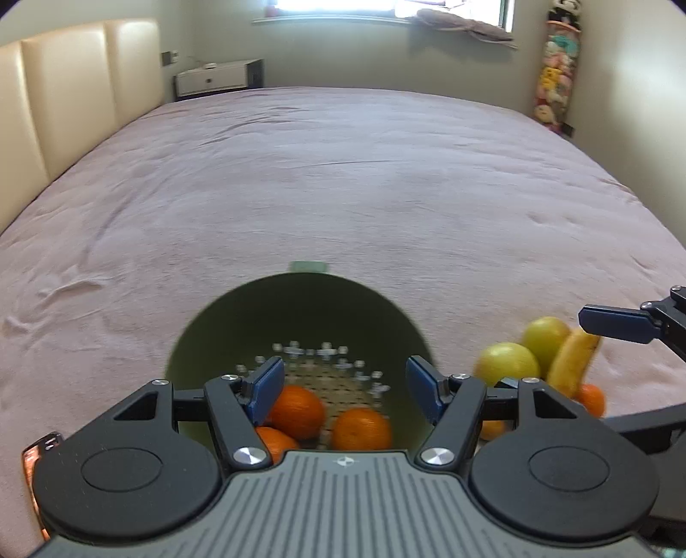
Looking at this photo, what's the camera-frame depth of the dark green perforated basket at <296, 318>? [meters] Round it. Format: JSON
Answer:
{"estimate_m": 0.29}
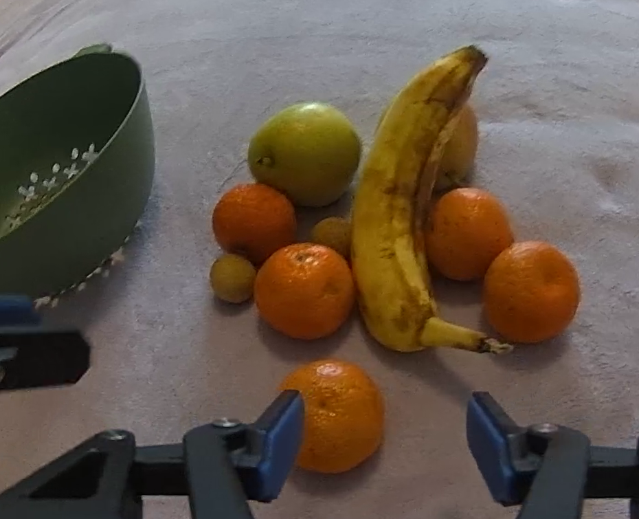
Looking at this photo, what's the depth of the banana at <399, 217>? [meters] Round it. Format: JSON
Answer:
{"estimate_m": 0.25}
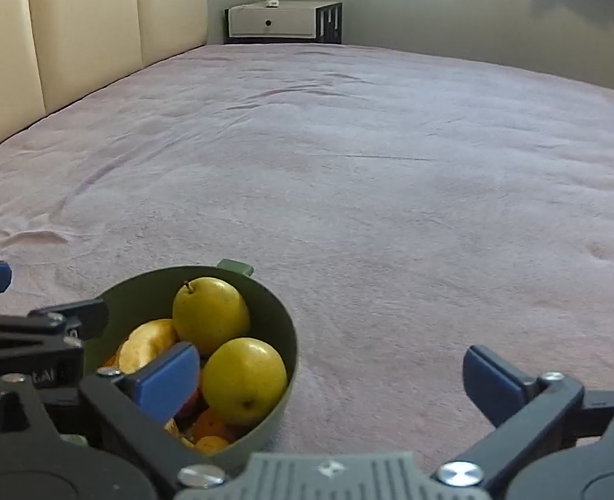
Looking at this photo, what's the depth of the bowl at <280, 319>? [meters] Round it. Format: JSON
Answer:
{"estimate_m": 0.35}
